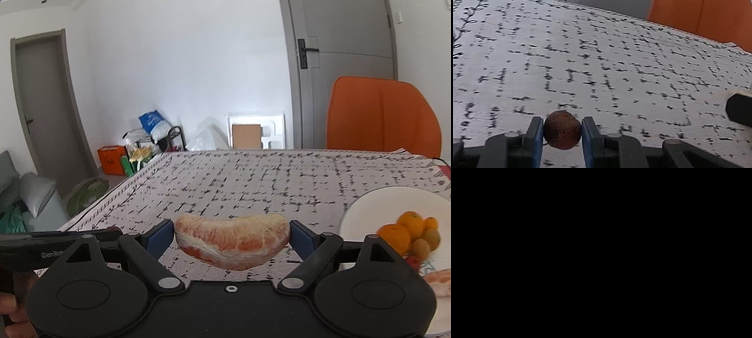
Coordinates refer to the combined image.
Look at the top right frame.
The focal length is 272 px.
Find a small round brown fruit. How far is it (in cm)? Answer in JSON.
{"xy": [562, 134], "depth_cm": 13.3}
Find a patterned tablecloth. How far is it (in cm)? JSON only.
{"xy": [566, 56], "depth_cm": 31.3}
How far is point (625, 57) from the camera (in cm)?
34.6
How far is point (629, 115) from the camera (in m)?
0.25
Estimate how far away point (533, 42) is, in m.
0.32
